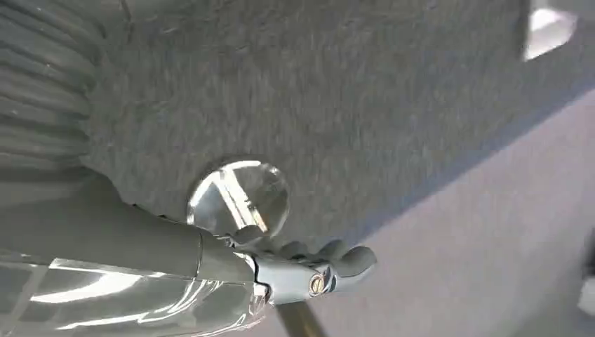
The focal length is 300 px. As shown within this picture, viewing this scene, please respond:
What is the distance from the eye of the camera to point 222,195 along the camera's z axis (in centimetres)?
74.5

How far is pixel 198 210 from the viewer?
2.399 ft

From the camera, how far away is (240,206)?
76.9 cm

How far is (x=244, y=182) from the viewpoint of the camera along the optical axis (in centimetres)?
76.2
